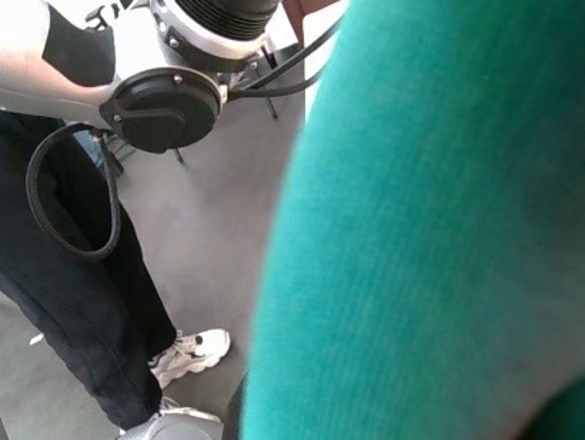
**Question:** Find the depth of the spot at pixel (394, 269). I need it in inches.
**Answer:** roughly 1.9 inches

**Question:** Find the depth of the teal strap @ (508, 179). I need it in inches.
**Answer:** roughly 2.0 inches

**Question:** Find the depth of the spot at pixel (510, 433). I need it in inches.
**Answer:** roughly 2.3 inches

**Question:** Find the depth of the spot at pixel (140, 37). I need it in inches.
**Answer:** roughly 12.2 inches

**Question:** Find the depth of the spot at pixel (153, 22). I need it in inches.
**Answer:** roughly 12.1 inches

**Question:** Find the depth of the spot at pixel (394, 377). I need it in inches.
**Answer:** roughly 2.0 inches

